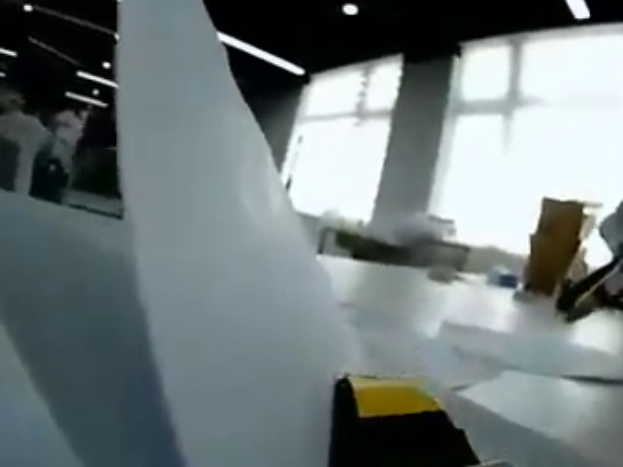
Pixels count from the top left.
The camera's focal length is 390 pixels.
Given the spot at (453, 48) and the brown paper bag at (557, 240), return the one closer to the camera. the brown paper bag at (557, 240)
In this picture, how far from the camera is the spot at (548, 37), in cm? about 240.1 cm
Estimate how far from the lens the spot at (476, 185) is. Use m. about 2.824 m
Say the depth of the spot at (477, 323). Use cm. about 63.5 cm
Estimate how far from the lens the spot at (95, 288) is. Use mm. about 358 mm
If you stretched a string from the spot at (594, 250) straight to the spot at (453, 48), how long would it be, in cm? about 220.4 cm
